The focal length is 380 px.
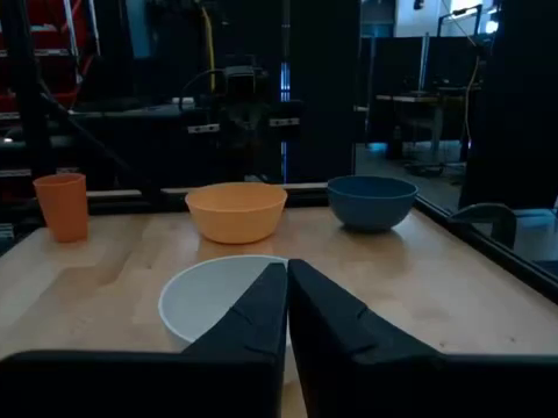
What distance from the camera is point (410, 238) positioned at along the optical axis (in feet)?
2.066

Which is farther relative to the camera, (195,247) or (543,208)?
(543,208)

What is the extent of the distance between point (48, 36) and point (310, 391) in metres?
2.452

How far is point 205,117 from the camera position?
578 mm

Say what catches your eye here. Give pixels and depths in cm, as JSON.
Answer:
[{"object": "white bowl", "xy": [210, 295], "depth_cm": 35.0}]

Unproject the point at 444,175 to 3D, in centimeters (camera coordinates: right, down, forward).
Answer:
(211.0, -42.3, 500.7)

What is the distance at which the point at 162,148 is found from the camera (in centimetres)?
116.0

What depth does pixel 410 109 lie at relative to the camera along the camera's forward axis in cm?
524.9

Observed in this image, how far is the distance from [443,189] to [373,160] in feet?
3.931

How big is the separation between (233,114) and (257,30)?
7.913ft

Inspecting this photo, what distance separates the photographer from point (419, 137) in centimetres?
533.7

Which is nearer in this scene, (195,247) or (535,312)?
(535,312)

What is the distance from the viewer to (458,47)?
4870 millimetres

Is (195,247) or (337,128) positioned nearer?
(195,247)

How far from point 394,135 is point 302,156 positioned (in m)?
2.739

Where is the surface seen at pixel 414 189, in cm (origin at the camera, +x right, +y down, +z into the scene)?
(22.8, -3.2, 65.8)

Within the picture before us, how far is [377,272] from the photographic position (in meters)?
0.520

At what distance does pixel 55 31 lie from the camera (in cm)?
193.5
